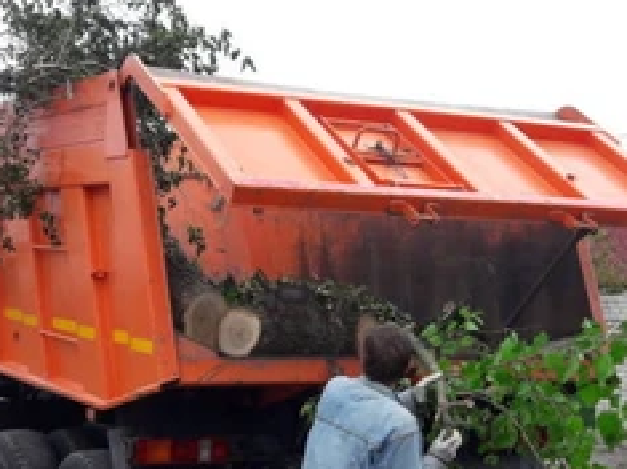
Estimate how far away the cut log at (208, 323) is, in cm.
562.5
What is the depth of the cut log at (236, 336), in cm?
562.1
